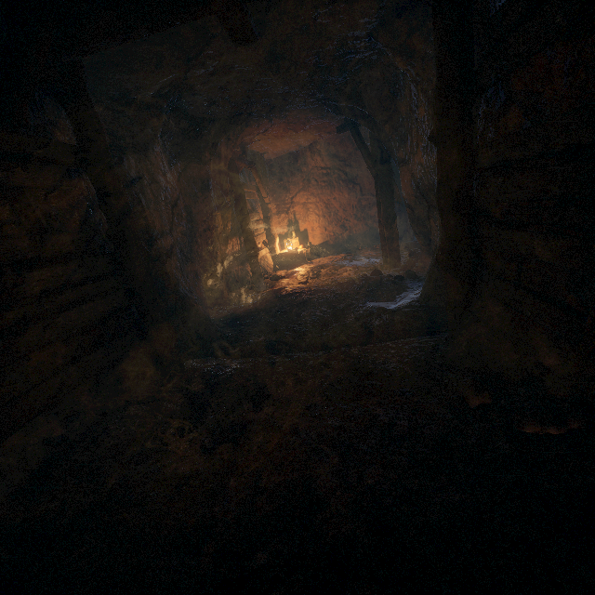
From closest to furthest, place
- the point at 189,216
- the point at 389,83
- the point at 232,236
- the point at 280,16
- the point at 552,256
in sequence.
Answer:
the point at 552,256, the point at 280,16, the point at 389,83, the point at 189,216, the point at 232,236

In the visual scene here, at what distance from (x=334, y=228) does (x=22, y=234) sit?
11.5m

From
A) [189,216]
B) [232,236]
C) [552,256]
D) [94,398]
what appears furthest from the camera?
[232,236]

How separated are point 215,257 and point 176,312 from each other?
3140mm

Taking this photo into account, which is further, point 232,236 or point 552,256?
point 232,236

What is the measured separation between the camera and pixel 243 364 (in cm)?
459

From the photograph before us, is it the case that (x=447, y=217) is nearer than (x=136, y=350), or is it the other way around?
(x=447, y=217)

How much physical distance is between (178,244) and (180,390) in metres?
3.32

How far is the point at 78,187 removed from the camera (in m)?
3.89

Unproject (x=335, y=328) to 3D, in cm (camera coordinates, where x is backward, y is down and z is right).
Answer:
(-529, 55, 67)

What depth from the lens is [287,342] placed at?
5188 mm

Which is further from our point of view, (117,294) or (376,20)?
(376,20)

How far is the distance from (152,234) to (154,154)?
166 cm

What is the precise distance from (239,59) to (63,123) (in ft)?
8.93

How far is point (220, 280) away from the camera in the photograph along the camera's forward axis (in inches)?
341

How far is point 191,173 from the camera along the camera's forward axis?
711cm

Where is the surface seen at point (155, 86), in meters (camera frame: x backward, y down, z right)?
(-4.78, -3.38, -2.28)

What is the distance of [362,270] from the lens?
9367 millimetres

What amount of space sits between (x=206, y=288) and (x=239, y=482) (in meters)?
6.20

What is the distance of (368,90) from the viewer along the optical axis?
630 cm

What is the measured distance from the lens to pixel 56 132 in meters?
3.81

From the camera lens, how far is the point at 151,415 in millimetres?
3754

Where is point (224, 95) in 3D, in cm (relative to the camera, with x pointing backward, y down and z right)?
(-583, -396, -143)
